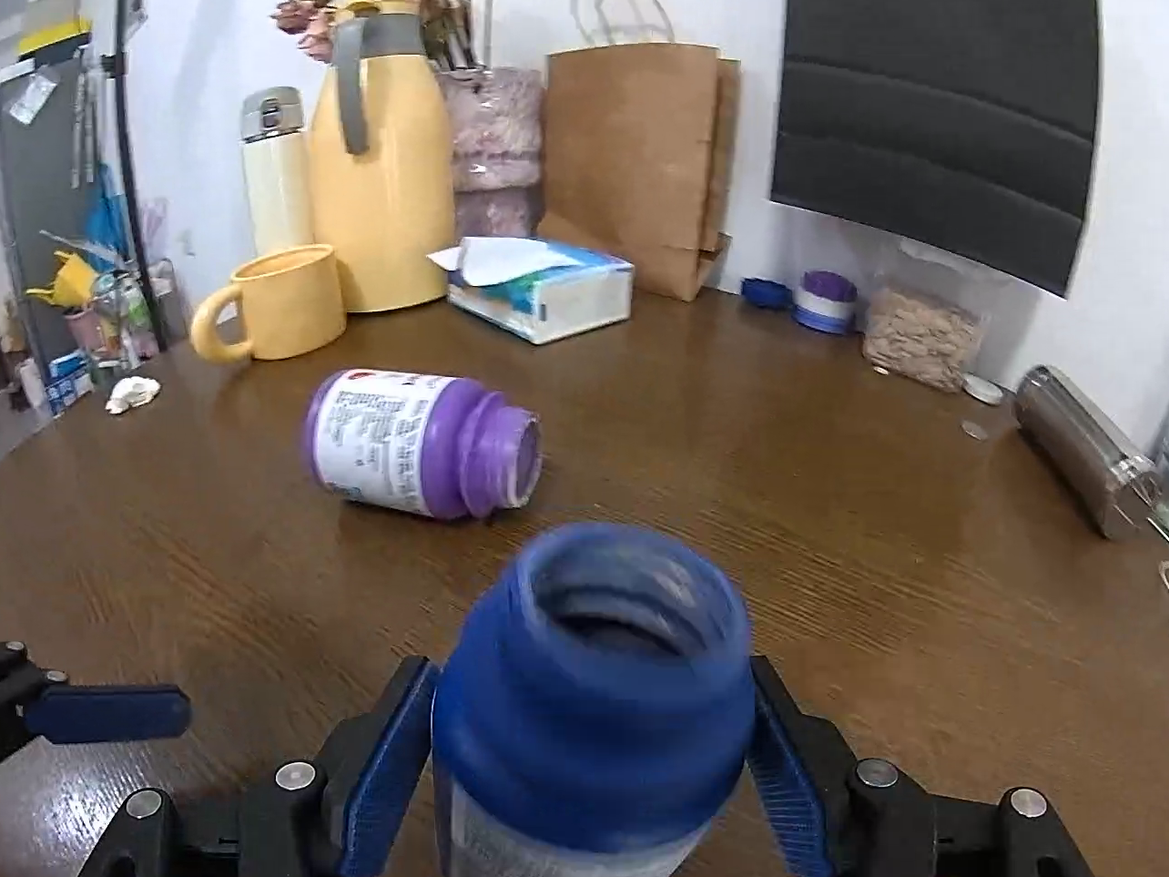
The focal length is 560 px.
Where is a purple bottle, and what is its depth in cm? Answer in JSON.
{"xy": [440, 446], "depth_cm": 21.2}
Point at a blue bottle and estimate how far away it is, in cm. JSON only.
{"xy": [596, 697], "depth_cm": 7.5}
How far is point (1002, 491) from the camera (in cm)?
29.2
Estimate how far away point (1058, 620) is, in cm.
20.8
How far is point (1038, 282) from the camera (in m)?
0.273
